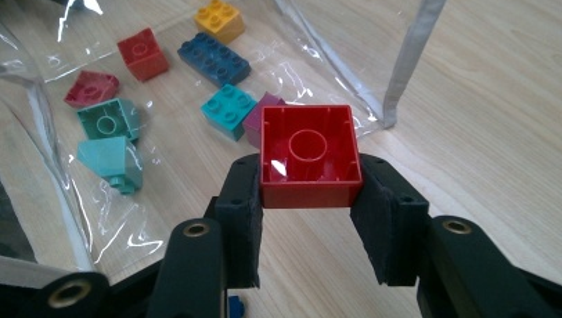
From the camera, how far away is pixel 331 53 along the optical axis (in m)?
0.264

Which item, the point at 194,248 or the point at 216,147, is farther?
the point at 216,147

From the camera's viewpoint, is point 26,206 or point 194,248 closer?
point 194,248

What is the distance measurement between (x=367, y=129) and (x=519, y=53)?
0.514 ft

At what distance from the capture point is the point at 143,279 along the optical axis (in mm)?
64

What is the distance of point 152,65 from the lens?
261mm

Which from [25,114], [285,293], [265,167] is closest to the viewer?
[265,167]

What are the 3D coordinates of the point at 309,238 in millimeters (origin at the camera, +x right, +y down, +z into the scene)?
(19, 54, 205)

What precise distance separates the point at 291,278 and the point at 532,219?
16.7 cm

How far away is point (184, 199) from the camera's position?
0.725 ft

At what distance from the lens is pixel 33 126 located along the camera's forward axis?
255 mm

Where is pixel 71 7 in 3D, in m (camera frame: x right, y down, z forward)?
(-0.220, -0.159, 0.312)

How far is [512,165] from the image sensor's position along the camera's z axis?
0.217 meters

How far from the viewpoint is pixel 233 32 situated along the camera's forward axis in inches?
10.86

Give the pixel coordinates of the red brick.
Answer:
(307,155)

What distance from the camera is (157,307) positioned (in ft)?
0.160

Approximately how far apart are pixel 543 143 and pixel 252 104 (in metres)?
0.220

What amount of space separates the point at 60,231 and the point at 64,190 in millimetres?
32
